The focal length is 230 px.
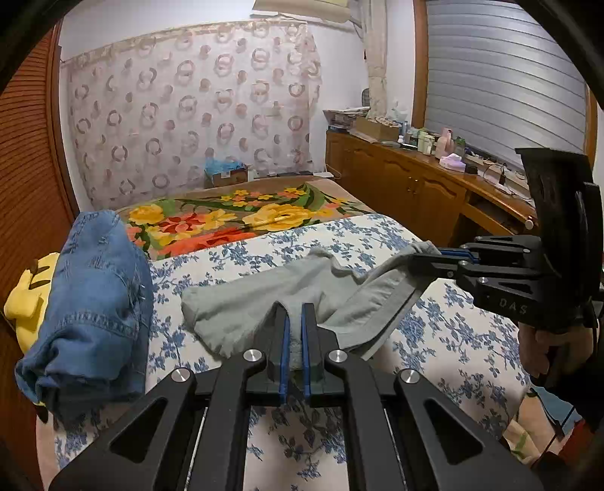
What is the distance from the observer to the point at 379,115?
1.698 m

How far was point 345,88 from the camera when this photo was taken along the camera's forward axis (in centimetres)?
180.2

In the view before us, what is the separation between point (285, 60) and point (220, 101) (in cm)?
67.1

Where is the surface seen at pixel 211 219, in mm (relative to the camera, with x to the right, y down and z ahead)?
(-390, -158, 1022)

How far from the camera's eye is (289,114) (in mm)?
1790

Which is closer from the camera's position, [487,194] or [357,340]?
[357,340]

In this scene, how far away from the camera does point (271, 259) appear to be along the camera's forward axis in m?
0.365

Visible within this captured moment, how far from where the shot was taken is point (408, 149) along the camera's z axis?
4.948ft

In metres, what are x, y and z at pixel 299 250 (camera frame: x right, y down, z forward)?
(0.005, -0.006, 0.385)

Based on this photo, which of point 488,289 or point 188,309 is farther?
point 188,309

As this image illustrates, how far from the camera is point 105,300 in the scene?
150 mm

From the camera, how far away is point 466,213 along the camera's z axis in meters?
1.044

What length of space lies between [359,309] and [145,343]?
9.19 inches

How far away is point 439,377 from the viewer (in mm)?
199

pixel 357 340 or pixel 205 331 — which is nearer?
pixel 357 340

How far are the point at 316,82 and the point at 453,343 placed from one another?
7.260 feet

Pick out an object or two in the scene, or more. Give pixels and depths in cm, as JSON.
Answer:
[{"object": "flowered blanket", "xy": [234, 219], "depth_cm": 102.5}, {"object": "blue-flowered bed sheet", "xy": [446, 340], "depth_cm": 23.4}, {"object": "wooden cabinet", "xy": [408, 189], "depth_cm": 139.9}]

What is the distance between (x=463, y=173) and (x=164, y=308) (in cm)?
159.9
